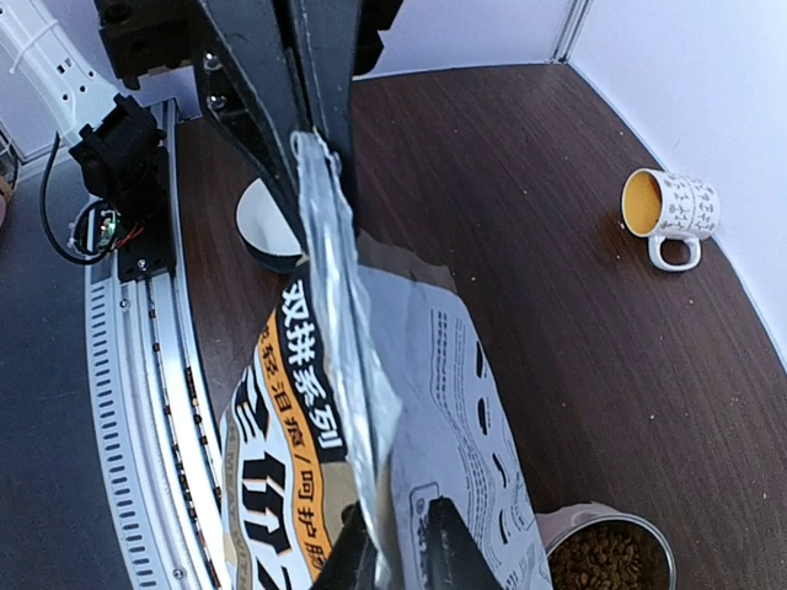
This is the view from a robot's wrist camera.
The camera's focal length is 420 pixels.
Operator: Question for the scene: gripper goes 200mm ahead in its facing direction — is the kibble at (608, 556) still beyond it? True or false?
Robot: False.
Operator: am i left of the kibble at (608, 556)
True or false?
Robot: True.
